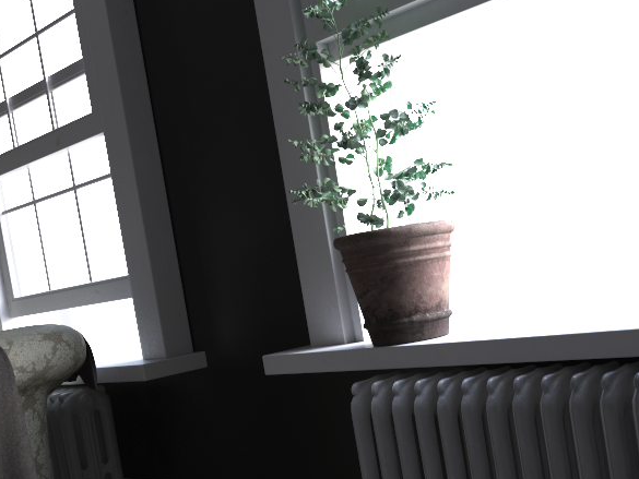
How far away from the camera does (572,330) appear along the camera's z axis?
2.42 m

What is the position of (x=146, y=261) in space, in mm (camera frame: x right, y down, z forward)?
(-708, 94, 4079)

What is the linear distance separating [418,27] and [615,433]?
54.5 inches

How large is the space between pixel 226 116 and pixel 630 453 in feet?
7.05

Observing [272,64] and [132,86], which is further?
[132,86]

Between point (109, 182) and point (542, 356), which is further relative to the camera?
point (109, 182)

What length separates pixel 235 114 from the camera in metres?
3.76

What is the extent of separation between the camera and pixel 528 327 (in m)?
2.69

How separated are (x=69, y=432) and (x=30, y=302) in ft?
3.53

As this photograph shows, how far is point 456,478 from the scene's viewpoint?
256cm

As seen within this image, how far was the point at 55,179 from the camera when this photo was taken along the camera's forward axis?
4.83 m

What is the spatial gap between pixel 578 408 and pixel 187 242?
7.28ft

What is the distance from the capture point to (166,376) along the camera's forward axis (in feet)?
14.2

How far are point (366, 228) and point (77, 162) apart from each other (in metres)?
1.91

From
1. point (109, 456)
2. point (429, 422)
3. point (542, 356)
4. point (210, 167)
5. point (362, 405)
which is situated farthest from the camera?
point (109, 456)

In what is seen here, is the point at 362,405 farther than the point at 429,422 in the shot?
Yes

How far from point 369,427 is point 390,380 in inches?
6.1

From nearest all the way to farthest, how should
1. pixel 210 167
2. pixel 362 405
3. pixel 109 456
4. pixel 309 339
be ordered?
pixel 362 405, pixel 309 339, pixel 210 167, pixel 109 456

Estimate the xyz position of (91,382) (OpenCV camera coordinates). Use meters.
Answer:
(-0.92, 0.58, 4.00)

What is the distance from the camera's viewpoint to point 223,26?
12.3ft

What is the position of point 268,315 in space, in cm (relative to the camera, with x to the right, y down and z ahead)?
(-20, 29, 374)

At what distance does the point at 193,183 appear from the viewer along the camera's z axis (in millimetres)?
4013

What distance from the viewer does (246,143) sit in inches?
147
